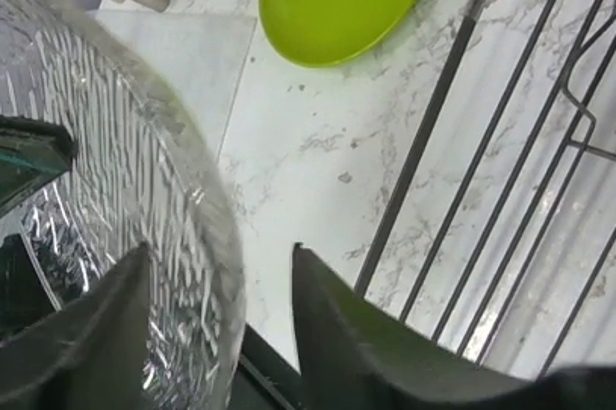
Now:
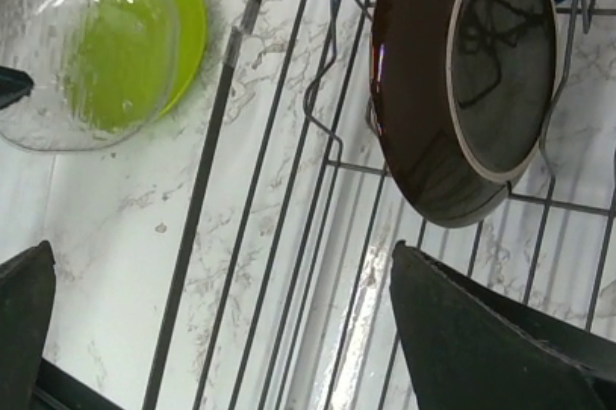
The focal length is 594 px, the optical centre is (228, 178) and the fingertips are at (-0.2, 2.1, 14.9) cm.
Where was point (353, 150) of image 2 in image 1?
[604, 129]
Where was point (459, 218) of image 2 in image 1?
out of view
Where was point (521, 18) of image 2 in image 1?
out of view
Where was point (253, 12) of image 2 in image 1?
out of view
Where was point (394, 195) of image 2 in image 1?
out of view
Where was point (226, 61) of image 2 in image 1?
[467, 9]
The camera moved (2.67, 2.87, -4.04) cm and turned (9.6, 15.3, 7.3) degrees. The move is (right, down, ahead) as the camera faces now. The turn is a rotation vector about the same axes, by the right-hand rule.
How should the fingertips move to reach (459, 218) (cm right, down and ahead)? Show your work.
In image 1: out of view, so can't triangulate
Estimated depth ≈ 28.0 cm
Right of the camera = (x - centre x) · depth / focal length = (459 - 228) · 28.0 / 594 = 10.9 cm
Down from the camera = (y - centre y) · depth / focal length = (218 - 178) · 28.0 / 594 = 1.9 cm
From the fingertips = (right, down, depth) - fingertips = (10.9, 1.9, 28.0) - (-0.2, 2.1, 14.9) = (11.1, -0.2, 13.1) cm
Between the fingers? no
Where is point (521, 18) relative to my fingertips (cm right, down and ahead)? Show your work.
In image 1: out of view, so can't triangulate
Estimated depth ≈ 27.8 cm
Right of the camera = (x - centre x) · depth / focal length = (521 - 228) · 27.8 / 594 = 13.7 cm
Down from the camera = (y - centre y) · depth / focal length = (18 - 178) · 27.8 / 594 = -7.5 cm
From the fingertips = (right, down, depth) - fingertips = (13.7, -7.5, 27.8) - (-0.2, 2.1, 14.9) = (13.9, -9.6, 12.9) cm
Between the fingers? no
